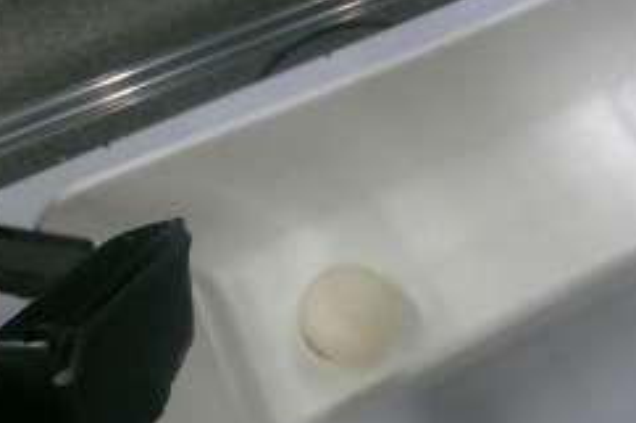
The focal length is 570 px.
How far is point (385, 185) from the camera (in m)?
0.265
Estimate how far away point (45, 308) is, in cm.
6.6
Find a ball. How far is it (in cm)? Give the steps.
Position in the image: (356, 313)
Opposite edges: (306, 286), (403, 350)
Apparent span = sqrt((403 - 306)^2 + (350 - 286)^2) = 116 px
Physical span: about 5.1 cm
Distance = focal length * physical span / apparent span = 570 * 5.1 / 116 = 25.1 cm
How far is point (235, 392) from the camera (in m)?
0.241
